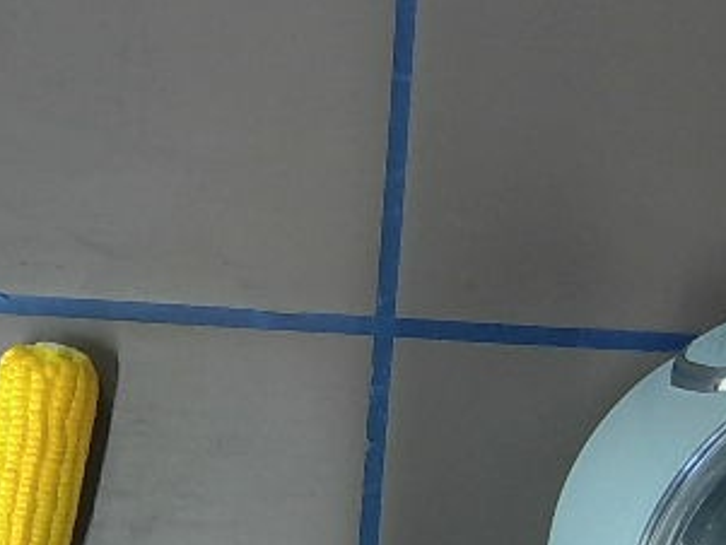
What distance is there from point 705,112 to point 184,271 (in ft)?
0.878

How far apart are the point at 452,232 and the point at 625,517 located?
0.584 ft

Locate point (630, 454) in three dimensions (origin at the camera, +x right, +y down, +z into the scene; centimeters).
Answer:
(11.1, 7.6, 46.5)

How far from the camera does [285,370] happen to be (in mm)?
556

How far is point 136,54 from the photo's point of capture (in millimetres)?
552

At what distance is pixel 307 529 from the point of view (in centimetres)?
55.6

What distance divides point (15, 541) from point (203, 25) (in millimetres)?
264

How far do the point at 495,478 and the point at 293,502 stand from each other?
10.3cm

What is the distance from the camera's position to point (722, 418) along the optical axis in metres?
0.434

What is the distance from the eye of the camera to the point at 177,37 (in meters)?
0.553

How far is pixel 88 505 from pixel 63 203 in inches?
5.99

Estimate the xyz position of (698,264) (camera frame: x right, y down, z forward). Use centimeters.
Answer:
(16.6, -0.3, 56.7)

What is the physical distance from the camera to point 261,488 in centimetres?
55.5

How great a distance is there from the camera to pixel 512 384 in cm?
56.2

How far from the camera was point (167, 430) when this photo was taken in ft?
1.815

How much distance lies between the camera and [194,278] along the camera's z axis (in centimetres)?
55.4

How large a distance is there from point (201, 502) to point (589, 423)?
200 mm

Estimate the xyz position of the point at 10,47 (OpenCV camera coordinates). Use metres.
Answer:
(-0.172, -0.110, 0.549)
